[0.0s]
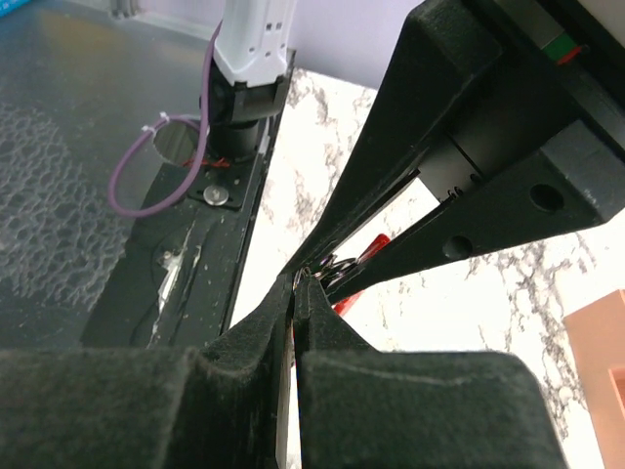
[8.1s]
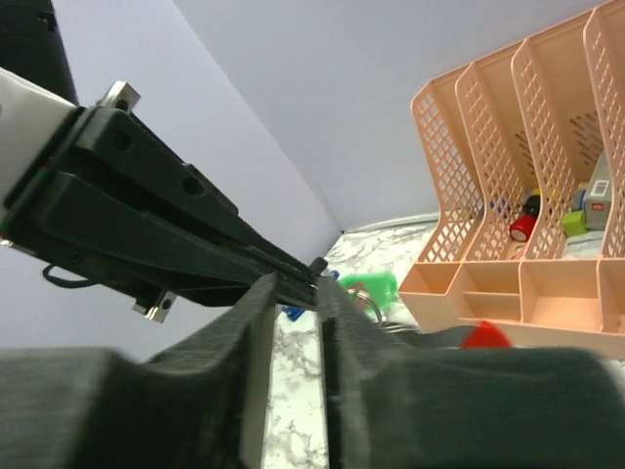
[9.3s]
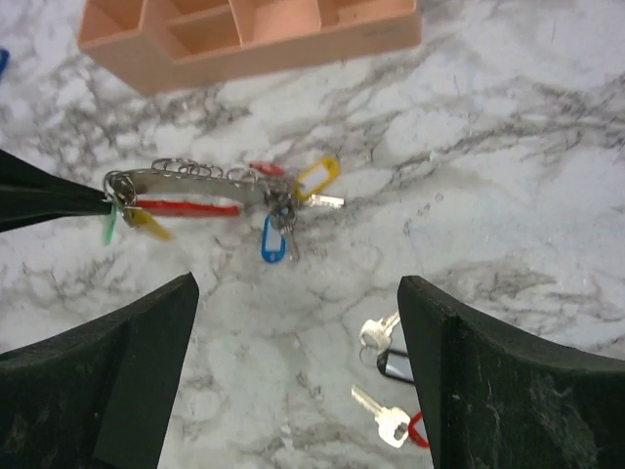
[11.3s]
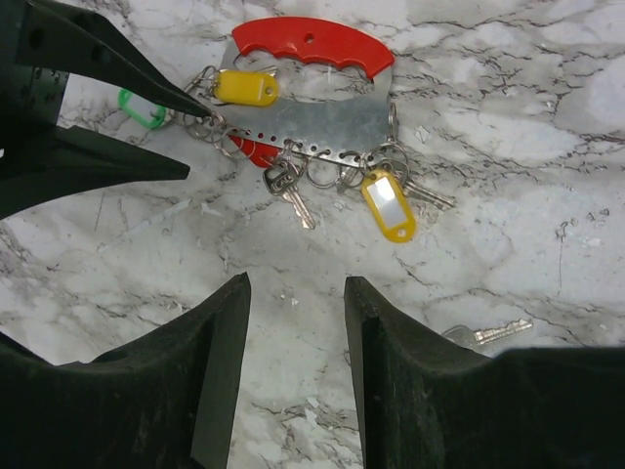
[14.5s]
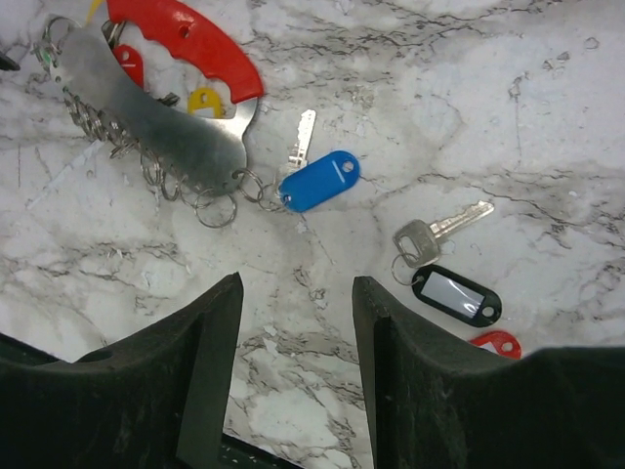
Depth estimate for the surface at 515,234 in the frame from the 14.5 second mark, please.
195 millimeters

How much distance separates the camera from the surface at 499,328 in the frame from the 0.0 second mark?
471 millimeters

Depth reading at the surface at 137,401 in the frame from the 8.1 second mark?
44 millimeters

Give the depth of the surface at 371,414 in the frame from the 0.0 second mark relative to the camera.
31 millimeters

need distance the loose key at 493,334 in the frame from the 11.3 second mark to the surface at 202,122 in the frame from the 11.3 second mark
243 millimeters

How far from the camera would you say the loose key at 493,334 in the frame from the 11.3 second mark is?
230 millimeters

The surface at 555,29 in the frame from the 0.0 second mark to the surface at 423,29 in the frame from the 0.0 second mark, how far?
28 millimeters

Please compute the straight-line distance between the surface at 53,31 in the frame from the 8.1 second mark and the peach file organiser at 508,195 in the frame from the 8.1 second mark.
636 millimeters

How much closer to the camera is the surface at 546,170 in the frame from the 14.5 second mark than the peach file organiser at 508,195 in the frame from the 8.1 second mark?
448 millimeters

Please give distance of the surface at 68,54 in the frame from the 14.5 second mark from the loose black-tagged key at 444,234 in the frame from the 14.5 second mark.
267 millimeters

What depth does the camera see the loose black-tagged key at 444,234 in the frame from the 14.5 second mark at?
204 millimeters

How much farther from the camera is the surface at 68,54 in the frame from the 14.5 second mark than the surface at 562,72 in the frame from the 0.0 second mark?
173 millimeters

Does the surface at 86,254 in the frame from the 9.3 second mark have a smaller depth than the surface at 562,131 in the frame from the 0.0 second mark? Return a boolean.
False

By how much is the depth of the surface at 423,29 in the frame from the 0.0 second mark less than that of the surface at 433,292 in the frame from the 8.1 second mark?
522 millimeters

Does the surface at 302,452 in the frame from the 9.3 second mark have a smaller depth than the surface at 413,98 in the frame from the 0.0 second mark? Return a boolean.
False

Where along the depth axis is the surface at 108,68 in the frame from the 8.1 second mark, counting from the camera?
749 millimeters

